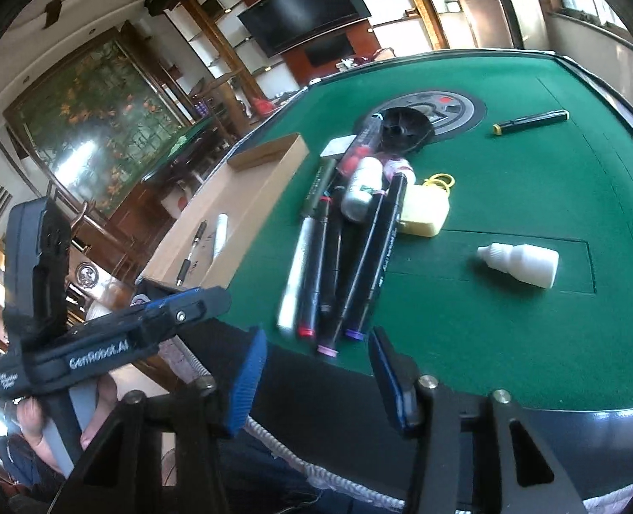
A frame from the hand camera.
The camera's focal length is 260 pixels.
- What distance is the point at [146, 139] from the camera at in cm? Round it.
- ~234 centimetres
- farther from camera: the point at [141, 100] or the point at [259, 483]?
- The point at [141, 100]
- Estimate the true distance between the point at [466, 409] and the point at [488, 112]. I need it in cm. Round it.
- ~35 centimetres
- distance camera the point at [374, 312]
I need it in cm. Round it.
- ~17 centimetres
